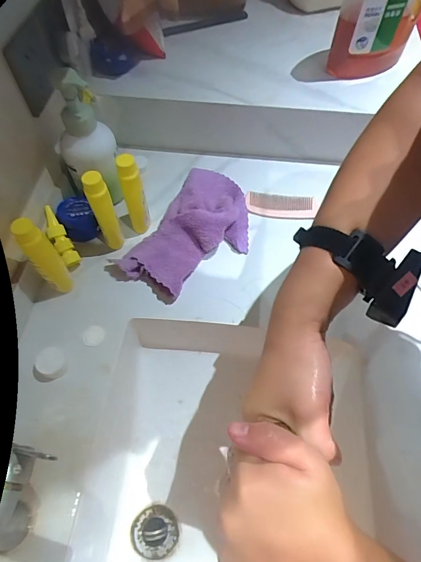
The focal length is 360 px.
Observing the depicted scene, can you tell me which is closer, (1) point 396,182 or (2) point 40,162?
(1) point 396,182

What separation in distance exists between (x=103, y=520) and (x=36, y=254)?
377 millimetres

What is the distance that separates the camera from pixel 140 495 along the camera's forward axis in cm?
53.2

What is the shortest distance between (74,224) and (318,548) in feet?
1.614

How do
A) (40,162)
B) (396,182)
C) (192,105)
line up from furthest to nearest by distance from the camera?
(192,105)
(40,162)
(396,182)

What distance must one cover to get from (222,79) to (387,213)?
449mm

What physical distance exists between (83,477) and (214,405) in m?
0.207

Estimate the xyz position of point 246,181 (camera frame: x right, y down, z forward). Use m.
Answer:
(0.062, -0.173, 0.634)

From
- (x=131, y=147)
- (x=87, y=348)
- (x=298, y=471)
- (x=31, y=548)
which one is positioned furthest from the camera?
(x=131, y=147)

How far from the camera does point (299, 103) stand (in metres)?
0.597

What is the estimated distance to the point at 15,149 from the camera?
50.4cm

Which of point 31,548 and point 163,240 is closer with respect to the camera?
point 31,548

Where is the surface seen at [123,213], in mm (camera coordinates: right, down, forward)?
(-153, -119, 644)

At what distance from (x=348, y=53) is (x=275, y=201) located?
0.264m

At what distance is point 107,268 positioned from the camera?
0.557 m

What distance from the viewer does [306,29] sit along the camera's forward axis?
71.8 centimetres

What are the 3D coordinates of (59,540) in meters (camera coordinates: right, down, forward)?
(-0.161, 0.276, 0.389)

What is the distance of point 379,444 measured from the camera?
42.8cm

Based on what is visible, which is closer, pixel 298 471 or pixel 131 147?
pixel 298 471

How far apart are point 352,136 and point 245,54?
25.6cm

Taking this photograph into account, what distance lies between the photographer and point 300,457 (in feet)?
0.829

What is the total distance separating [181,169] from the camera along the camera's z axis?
65.2 centimetres

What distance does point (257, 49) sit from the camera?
0.686 meters
